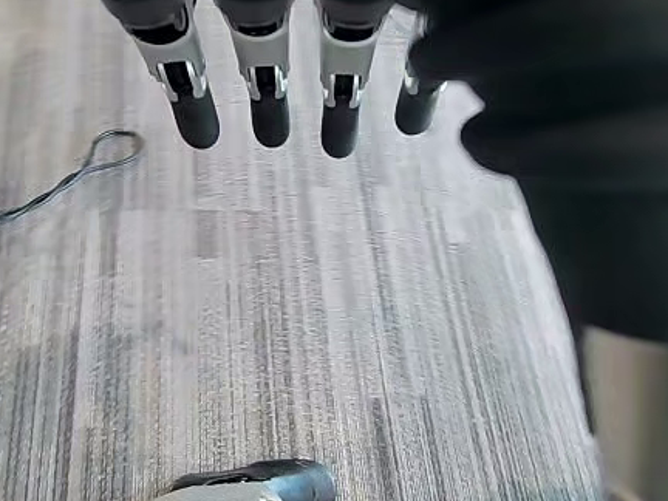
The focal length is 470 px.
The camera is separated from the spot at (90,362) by 53.1cm.
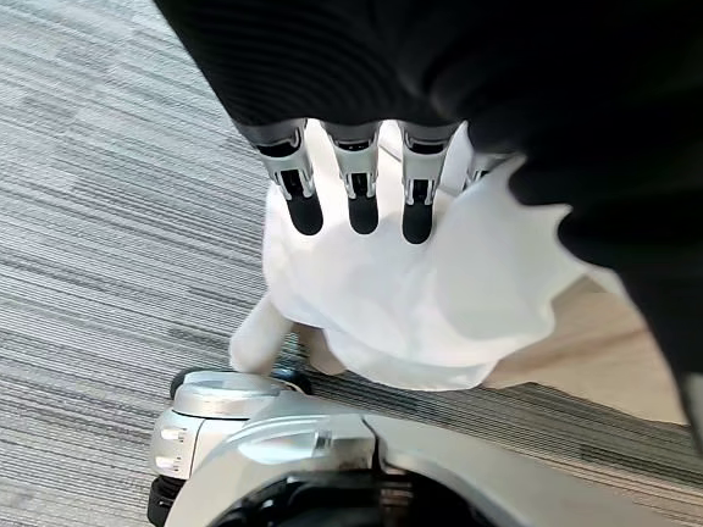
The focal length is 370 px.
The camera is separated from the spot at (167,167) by 63.8cm.
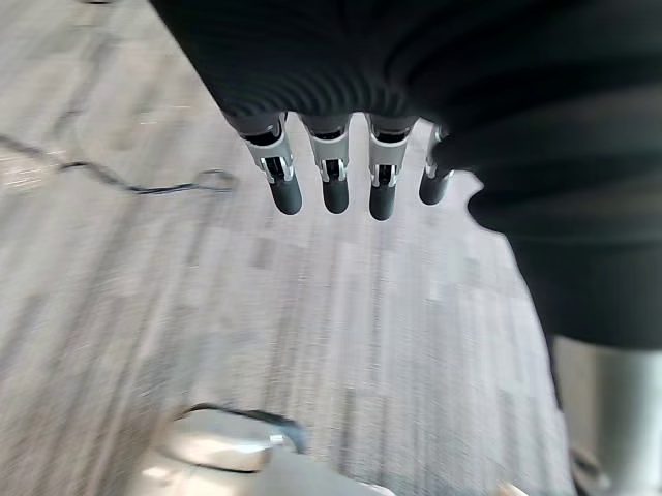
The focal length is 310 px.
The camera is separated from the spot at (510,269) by 80.5cm.
